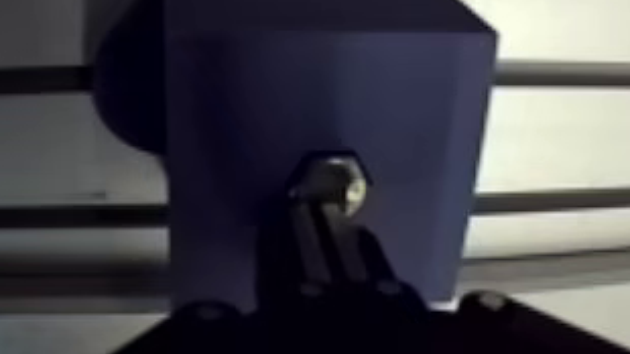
Hey, which is nearer the camera, the dark blue block at (x=313, y=76) or pixel (x=444, y=312)? Tell me briefly.
That's pixel (x=444, y=312).
pixel (x=70, y=135) further than 20 inches from cam
Reply YES or NO.
NO.
Is distance camera to pixel (x=31, y=293) smaller than 14 inches? Reply YES or NO.
YES.
Of pixel (x=570, y=346) and pixel (x=513, y=78), which lies nearer to the camera? Tell me briefly.
The nearer one is pixel (x=570, y=346).
Straight-line distance, the dark blue block at (x=313, y=76) to pixel (x=513, y=78)? Tell me briefly.
4.5 inches or so.
Give me the depth of pixel (x=35, y=210). Tell me briefly.
I'd estimate 10.0 inches.
Range to pixel (x=214, y=78)? Tell me briefly.
Around 6.5 inches.
